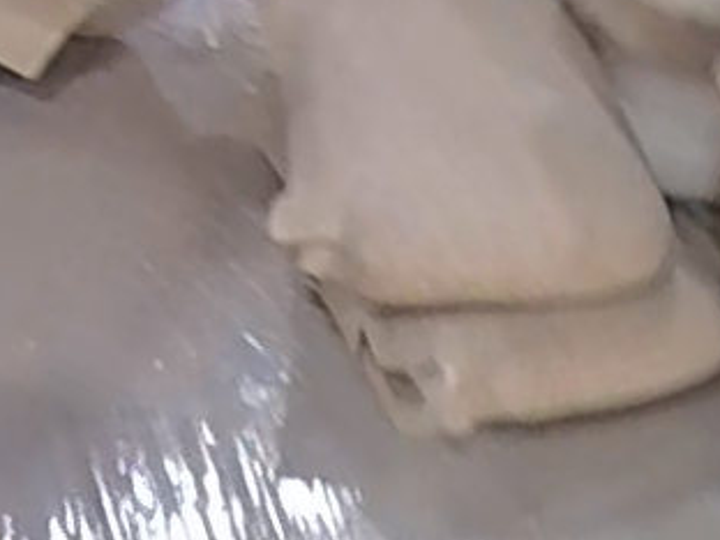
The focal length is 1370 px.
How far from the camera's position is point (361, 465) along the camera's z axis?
795mm

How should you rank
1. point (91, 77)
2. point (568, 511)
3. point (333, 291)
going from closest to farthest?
point (568, 511)
point (333, 291)
point (91, 77)

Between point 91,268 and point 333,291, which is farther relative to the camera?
point 91,268

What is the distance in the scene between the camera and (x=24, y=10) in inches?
42.99

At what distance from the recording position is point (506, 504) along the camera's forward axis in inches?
29.78

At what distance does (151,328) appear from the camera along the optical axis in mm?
906

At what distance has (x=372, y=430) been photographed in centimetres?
82.0

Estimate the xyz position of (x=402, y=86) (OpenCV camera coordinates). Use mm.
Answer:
(28, -118, 881)

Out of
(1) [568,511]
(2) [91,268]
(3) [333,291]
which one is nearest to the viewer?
(1) [568,511]

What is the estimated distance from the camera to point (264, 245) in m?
0.967

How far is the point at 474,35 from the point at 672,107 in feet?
0.526

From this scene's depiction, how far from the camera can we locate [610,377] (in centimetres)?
76.9

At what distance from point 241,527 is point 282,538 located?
0.026 meters

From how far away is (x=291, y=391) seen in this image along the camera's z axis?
853 mm

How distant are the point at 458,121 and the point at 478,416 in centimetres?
20.1

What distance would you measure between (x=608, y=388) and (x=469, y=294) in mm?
97

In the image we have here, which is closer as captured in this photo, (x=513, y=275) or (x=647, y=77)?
(x=513, y=275)

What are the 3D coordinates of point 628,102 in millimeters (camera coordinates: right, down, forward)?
(202, -126, 1016)

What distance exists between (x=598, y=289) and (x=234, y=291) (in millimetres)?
262

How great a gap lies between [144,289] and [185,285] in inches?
1.10

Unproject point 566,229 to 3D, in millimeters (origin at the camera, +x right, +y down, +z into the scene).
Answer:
(125, -25, 824)

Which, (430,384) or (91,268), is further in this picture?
(91,268)

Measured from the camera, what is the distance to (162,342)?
89.1 centimetres
